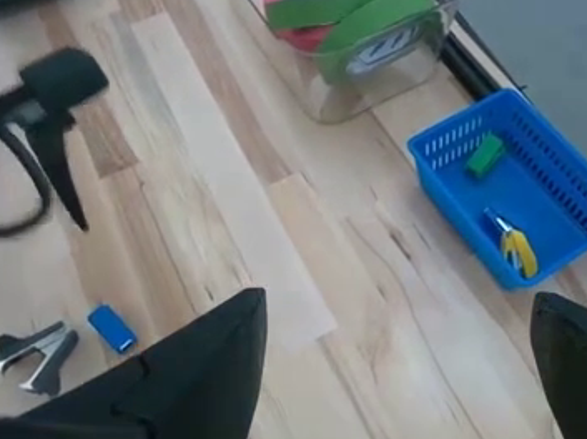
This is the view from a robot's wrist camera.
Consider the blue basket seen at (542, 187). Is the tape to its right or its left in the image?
left

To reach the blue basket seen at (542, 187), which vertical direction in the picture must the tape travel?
down

